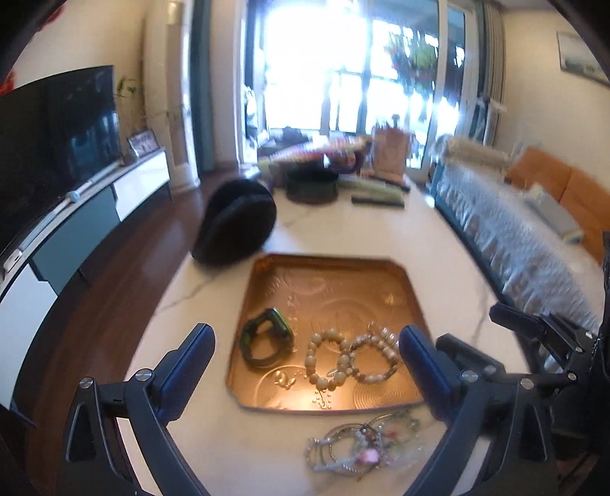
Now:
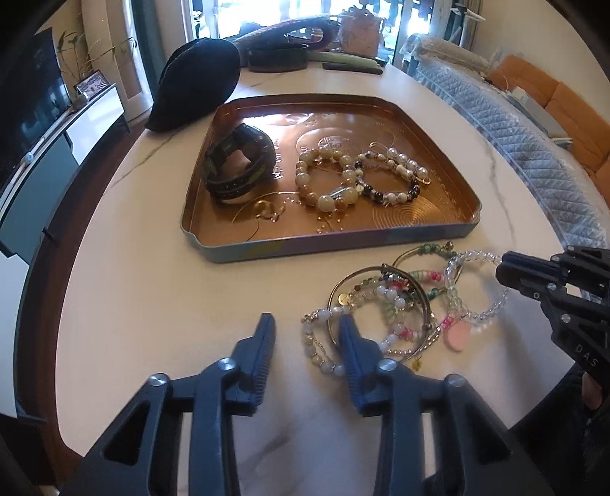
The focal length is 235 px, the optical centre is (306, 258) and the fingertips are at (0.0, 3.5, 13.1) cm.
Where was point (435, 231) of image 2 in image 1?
[397, 407]
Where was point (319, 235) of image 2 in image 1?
[313, 409]
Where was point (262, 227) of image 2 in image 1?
[279, 392]
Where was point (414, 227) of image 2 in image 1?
[380, 407]
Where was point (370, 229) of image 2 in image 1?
[348, 409]
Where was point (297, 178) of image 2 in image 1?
[306, 359]
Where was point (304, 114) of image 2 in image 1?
[324, 278]
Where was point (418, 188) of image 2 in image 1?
[395, 368]
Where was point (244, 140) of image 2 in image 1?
[274, 324]
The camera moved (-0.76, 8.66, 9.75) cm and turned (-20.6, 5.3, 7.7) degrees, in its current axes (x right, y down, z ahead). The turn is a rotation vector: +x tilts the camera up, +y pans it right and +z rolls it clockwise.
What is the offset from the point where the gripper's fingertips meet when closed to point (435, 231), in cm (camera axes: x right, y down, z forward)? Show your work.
Match in image 1: (397, 407)
Lens distortion: too large to triangulate
Depth by eye ≈ 16.0 cm
Right of the camera ≈ 10.0 cm
Down from the camera ≈ -2.1 cm
Offset = (right, down, depth) − fingertips = (10.0, -2.1, 16.0) − (0.0, 3.5, 13.1) = (10.0, -5.6, 2.9) cm
Between the fingers? no
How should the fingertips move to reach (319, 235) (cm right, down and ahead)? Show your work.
Match in image 1: (313, 409)
Lens distortion: too large to triangulate
Depth by eye ≈ 14.7 cm
Right of the camera = (x − centre x) × depth / focal length = (319 − 306) × 14.7 / 235 = 0.8 cm
Down from the camera = (y − centre y) × depth / focal length = (235 − 258) × 14.7 / 235 = -1.4 cm
Offset = (right, down, depth) − fingertips = (0.8, -1.4, 14.7) − (0.0, 3.5, 13.1) = (0.8, -4.9, 1.6) cm
Between the fingers? no
